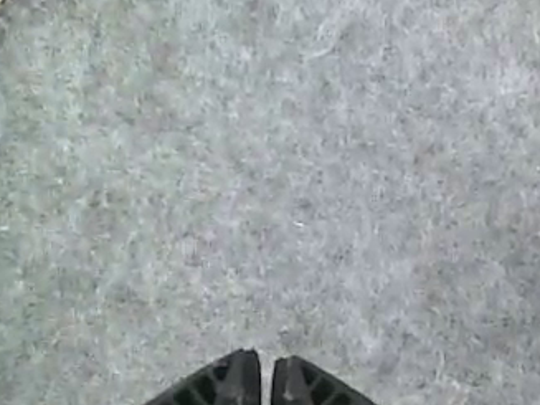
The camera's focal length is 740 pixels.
**Guess how far the surface at (159, 207) is from the lens. [meters] Round it. Reply in plain English.**
Depth: 0.25 metres.

**In the actual world, the surface at (161, 250) is how far from the surface at (374, 338) (meters)? Round it. Reply in plain English.**
That's roughly 0.08 metres.

**Estimate how far from the lens the surface at (374, 338) is. [meters] Round it. Reply in plain English.**
Roughly 0.25 metres from the viewpoint.

**Camera distance of the surface at (355, 273) (meters)? Round it. Reply in plain English.**
The depth is 0.25 metres.

